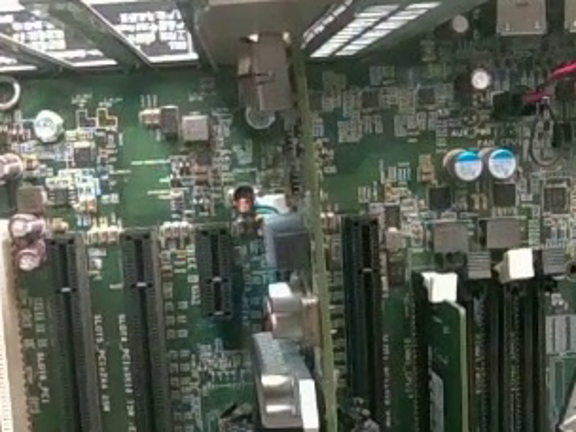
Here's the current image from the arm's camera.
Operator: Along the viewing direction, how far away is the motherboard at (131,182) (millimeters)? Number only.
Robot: 206
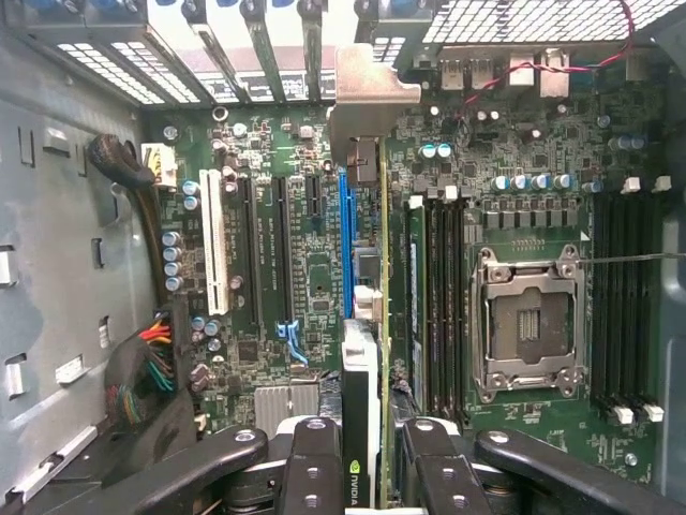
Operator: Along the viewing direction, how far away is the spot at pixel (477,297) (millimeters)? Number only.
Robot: 260
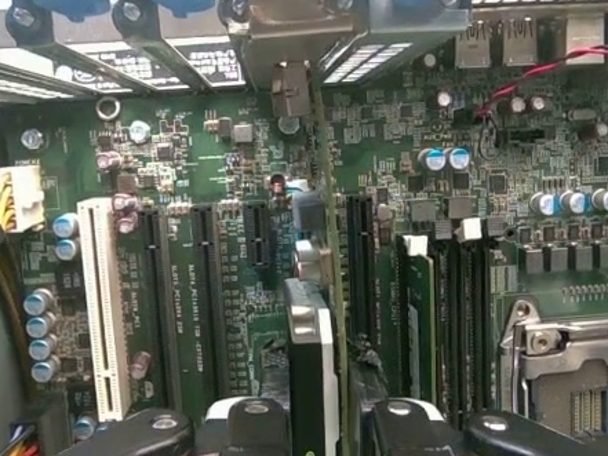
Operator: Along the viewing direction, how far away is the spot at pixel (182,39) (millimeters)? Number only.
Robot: 107
